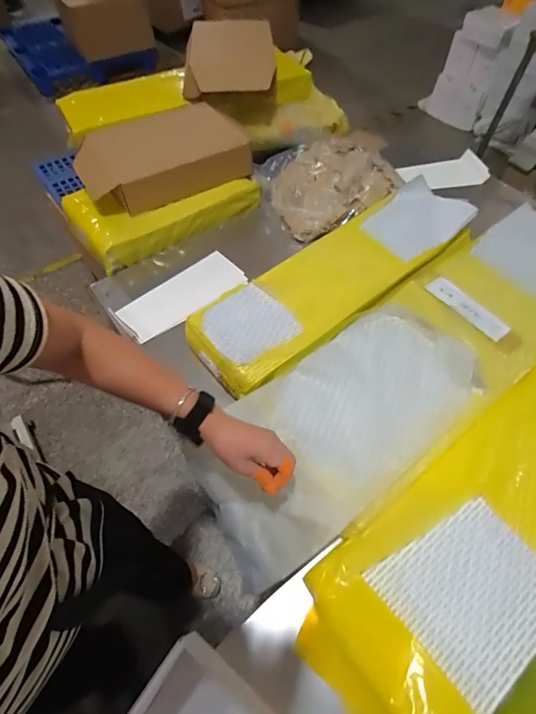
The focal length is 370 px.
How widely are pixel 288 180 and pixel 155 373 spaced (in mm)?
833

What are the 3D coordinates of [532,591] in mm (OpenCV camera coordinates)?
(385, 340, 537)

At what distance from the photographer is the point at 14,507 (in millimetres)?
266

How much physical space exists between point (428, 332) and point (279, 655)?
2.000 feet

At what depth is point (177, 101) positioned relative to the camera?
123.8 centimetres

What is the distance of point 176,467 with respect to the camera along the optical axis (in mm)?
1397

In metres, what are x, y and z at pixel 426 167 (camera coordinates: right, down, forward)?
(0.505, -0.602, 1.177)

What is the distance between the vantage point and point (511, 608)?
0.529m

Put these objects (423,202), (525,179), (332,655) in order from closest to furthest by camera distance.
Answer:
(332,655) → (423,202) → (525,179)

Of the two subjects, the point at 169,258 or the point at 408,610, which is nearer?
the point at 408,610

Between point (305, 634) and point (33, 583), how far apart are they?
38.5 centimetres

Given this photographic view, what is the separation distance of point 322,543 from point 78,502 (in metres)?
0.341

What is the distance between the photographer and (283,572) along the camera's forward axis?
572 millimetres

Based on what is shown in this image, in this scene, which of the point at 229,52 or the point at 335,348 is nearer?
the point at 335,348

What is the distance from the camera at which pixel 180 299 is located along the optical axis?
3.306ft

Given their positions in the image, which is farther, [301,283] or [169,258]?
[169,258]

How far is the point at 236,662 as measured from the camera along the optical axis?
0.533m

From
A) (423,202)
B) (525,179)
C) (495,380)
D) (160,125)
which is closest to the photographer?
(495,380)

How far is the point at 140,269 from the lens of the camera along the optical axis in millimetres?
971

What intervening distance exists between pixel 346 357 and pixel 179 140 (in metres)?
1.101

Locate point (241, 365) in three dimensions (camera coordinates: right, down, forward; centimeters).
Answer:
(-4.8, 1.5, 68.1)

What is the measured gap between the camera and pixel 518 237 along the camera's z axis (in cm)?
95.0

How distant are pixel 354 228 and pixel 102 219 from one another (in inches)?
25.66
